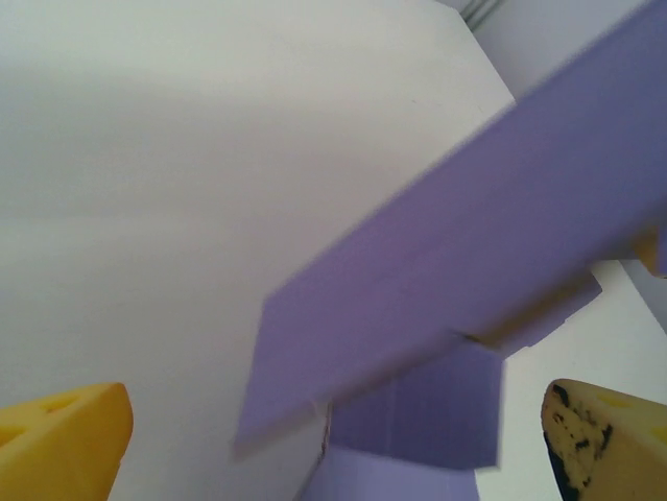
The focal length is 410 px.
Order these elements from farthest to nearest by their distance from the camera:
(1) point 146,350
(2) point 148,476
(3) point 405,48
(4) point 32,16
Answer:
(3) point 405,48
(4) point 32,16
(1) point 146,350
(2) point 148,476

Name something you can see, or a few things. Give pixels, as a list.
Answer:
- tilted purple panel (449, 271)

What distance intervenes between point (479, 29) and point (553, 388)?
793mm

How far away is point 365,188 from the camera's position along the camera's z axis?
1.083 ft

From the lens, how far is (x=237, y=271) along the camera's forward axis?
22.9 cm

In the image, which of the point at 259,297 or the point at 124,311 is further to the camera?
the point at 259,297

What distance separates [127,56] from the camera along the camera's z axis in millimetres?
252

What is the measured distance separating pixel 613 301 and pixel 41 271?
600 mm

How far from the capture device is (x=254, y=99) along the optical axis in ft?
0.99

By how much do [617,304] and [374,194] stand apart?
1.320ft

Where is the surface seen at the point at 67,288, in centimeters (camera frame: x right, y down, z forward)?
(-11.6, 1.7, 17.6)

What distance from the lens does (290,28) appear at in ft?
1.23

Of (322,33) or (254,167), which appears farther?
(322,33)

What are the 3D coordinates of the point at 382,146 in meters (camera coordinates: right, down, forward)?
(0.045, -0.094, 0.373)

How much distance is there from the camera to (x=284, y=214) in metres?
0.27

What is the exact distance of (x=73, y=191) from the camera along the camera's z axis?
19.6 cm

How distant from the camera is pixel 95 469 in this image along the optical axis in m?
0.08

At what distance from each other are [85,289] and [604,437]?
19.3 cm
